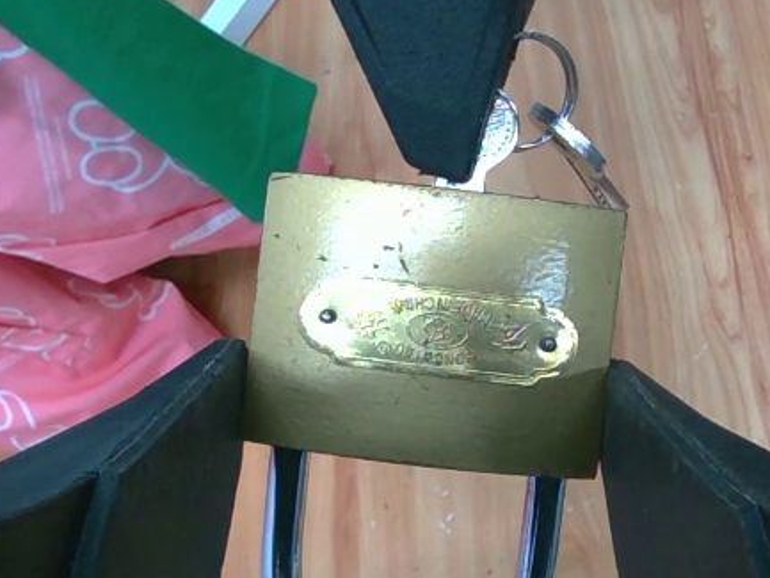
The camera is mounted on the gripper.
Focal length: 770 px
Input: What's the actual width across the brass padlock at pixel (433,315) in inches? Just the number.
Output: 2.5
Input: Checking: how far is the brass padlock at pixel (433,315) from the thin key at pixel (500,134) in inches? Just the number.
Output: 1.5
